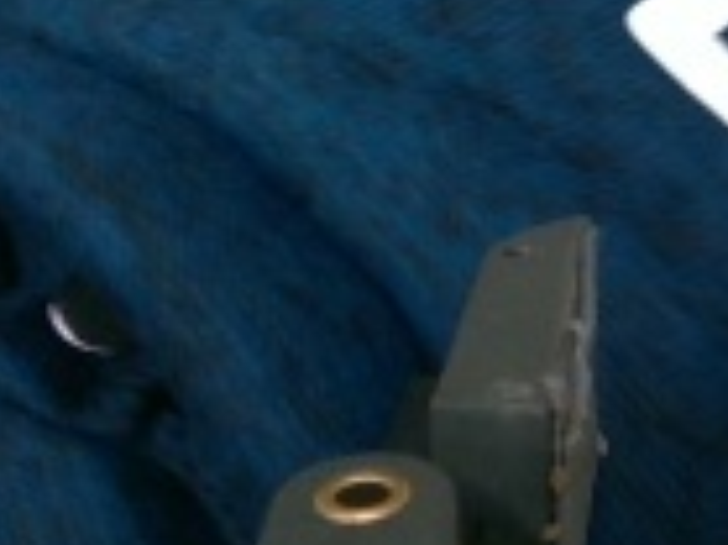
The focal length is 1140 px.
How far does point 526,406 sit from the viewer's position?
0.237ft

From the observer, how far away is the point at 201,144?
13.8cm

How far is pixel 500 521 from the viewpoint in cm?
7.5

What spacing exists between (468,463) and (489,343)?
10 millimetres

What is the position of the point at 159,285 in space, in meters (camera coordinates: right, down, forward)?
(-0.019, 0.001, 0.120)

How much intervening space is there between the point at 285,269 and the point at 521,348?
0.051 m

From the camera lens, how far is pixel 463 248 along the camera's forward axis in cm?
12.3

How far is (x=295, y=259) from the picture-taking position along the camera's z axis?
0.420 feet

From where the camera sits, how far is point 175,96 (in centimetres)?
14.3

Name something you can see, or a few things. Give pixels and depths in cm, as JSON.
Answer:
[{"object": "garment", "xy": [185, 144], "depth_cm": 13.7}]

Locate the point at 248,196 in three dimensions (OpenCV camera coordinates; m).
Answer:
(-0.012, -0.008, 0.133)

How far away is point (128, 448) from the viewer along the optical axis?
0.139m

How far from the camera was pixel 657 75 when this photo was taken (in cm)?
14.9
